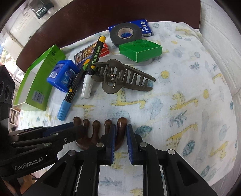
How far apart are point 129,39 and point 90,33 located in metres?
0.144

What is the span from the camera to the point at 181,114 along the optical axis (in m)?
0.108

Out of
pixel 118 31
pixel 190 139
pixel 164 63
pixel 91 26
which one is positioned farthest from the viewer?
pixel 91 26

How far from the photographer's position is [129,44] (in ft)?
0.478

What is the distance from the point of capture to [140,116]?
0.124 meters

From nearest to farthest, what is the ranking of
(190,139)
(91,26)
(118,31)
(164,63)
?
(190,139) < (164,63) < (118,31) < (91,26)

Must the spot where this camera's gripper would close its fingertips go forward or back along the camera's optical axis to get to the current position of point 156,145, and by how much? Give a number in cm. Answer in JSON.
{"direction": "back", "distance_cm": 2.5}

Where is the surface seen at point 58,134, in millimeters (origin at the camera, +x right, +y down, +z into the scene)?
(-71, 36, 86)

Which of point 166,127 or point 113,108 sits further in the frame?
point 113,108

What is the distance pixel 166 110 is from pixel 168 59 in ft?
0.340

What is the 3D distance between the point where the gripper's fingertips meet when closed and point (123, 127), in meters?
0.013

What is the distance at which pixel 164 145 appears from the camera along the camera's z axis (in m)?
0.100

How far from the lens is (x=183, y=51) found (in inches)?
5.70

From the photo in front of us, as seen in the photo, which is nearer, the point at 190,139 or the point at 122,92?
the point at 190,139

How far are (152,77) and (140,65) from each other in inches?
1.82

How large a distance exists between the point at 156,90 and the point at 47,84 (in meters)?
0.264

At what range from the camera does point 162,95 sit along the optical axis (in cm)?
12.6

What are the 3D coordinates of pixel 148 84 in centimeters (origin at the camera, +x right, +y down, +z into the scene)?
(4.5, -2.8, 13.9)

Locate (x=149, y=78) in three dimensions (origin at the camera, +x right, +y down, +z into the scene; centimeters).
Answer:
(4.3, -3.5, 12.5)

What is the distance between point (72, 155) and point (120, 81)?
94 mm

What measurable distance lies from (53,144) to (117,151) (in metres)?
0.081

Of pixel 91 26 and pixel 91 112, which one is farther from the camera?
pixel 91 26

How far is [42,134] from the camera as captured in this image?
95mm

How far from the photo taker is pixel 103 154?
69mm

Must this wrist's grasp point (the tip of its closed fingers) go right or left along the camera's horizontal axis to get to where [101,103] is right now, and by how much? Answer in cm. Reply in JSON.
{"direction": "left", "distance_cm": 3.0}

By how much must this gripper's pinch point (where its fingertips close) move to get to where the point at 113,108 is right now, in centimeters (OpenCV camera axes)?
(-1.1, -2.9, 1.1)

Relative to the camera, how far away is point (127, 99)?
0.139 m
